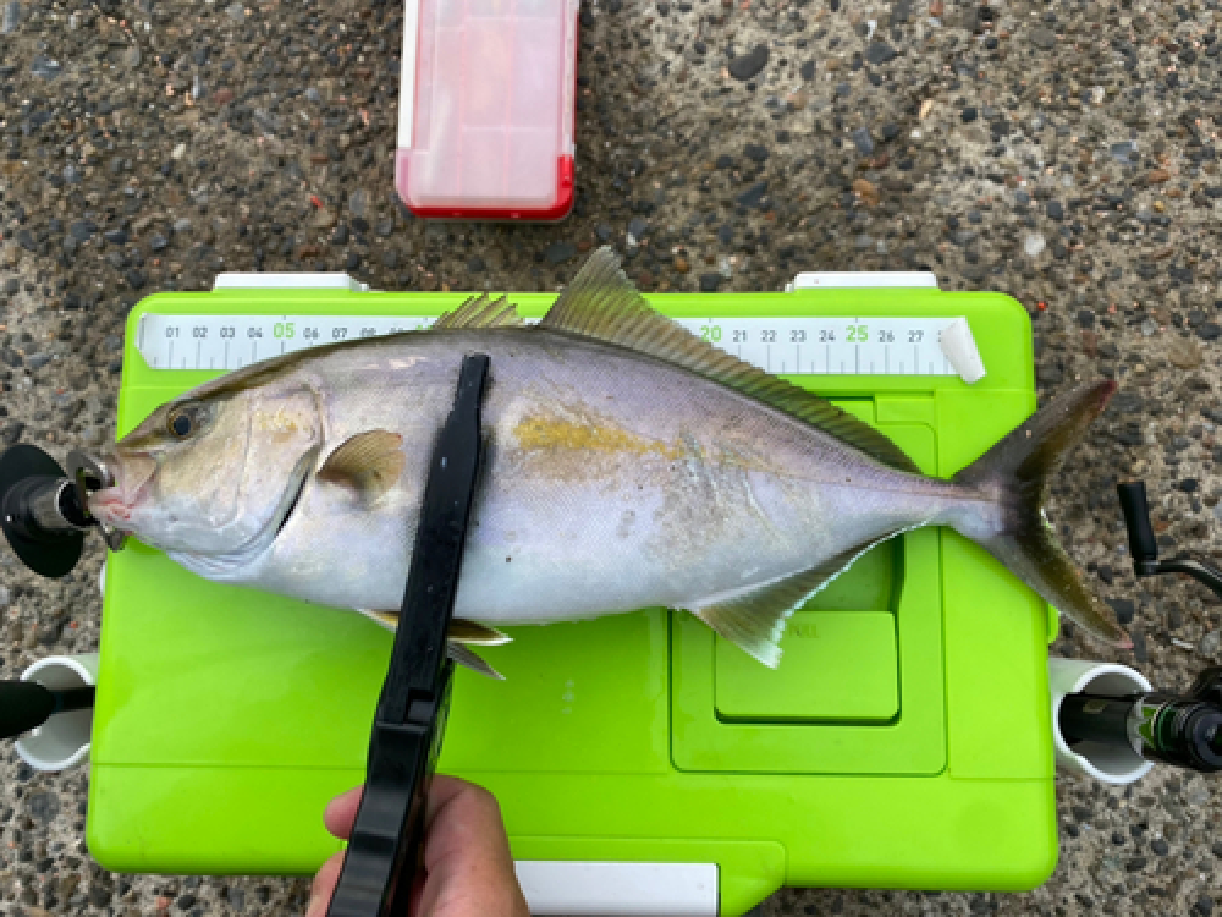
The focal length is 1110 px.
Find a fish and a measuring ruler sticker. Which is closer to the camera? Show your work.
Fish: pixel (573, 478), depth ≈ 33.9 cm
Measuring ruler sticker: pixel (724, 336), depth ≈ 39.9 cm
Comparison: 33.9 < 39.9
Closer to the camera: fish
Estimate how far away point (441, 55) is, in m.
0.458
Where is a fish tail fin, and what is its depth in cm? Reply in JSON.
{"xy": [1025, 507], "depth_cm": 36.9}
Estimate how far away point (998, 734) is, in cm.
38.0
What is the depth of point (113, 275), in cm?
48.1
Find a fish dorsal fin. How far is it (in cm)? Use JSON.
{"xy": [678, 346], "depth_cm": 36.6}
